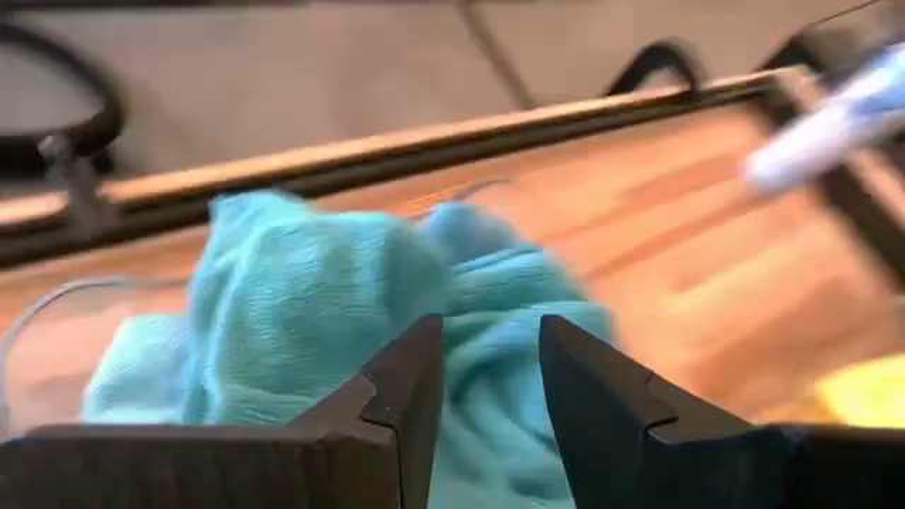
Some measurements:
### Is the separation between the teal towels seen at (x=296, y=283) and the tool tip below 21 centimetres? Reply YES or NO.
YES

